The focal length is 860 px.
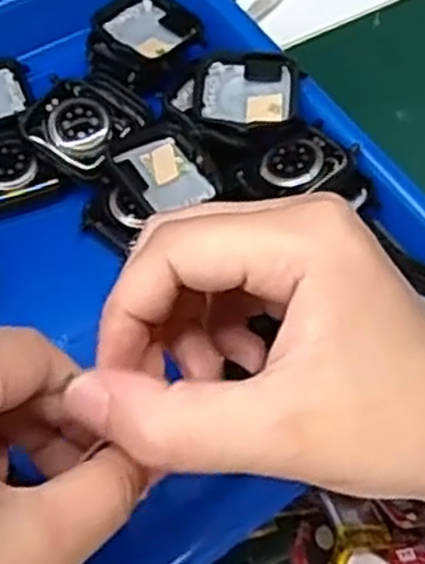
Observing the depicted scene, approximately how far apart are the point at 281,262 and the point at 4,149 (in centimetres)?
17.0

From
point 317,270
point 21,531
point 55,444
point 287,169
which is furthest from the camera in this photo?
point 287,169

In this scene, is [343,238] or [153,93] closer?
[343,238]

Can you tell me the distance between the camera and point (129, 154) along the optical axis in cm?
33.7

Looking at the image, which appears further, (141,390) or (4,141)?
(4,141)

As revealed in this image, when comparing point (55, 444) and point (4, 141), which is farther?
point (4, 141)

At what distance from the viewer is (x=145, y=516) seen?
0.911 feet

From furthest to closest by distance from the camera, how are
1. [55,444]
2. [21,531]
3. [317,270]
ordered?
[55,444]
[317,270]
[21,531]

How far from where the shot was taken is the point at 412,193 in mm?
329

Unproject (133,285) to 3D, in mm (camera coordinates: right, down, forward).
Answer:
(-20, 0, 226)

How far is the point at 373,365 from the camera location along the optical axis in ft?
0.72

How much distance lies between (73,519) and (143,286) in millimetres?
57

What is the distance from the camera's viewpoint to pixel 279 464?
0.21 m

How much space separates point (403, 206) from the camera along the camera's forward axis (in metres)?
0.33

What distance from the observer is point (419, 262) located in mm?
324

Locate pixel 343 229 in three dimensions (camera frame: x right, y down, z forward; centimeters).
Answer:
(3.3, -1.3, 21.7)

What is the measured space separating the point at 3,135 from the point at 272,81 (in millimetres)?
113

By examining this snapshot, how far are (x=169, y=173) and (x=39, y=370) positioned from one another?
0.476 feet

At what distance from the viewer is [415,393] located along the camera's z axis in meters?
0.22

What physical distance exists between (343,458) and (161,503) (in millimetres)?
81

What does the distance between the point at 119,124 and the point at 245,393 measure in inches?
6.49

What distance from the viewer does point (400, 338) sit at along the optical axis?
0.22 meters

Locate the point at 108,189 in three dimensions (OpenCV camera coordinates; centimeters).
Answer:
(-4.1, -3.6, 33.7)
